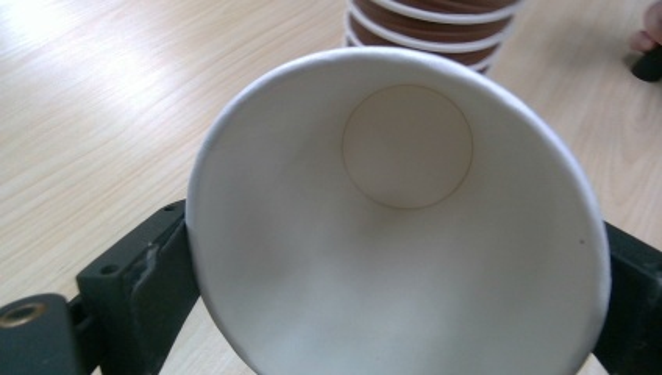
camera range to the point at (561, 111) - 26 cm
the point at (619, 288) camera depth - 5 cm
the point at (74, 35) z distance from camera - 29 cm
relative depth the point at (637, 235) wrt the point at (252, 222) - 13 cm
viewer distance to the point at (406, 324) - 8 cm
depth at the point at (266, 49) - 29 cm
